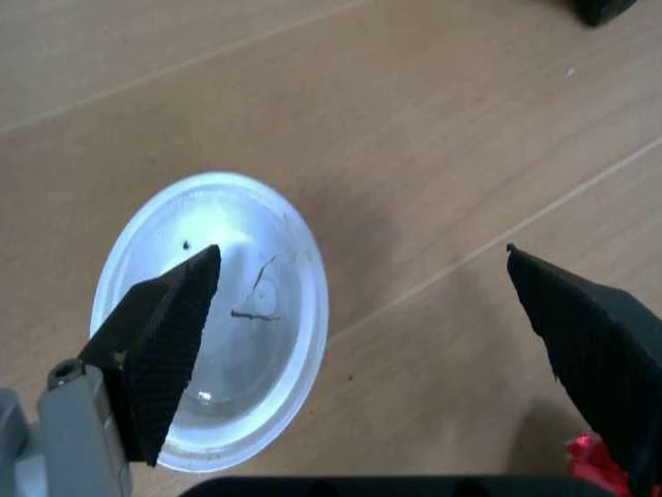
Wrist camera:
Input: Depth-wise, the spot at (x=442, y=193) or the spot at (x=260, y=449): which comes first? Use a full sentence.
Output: Between the spot at (x=260, y=449) and the spot at (x=442, y=193), the nearer to the camera turns out to be the spot at (x=260, y=449).
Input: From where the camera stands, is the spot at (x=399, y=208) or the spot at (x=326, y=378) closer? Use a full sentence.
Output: In the depth comparison of the spot at (x=399, y=208) and the spot at (x=326, y=378), the closer one is the spot at (x=326, y=378).
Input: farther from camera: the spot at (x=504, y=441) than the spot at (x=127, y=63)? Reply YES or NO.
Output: NO
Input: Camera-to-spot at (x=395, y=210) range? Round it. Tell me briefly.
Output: The spot at (x=395, y=210) is at a depth of 18 cm.
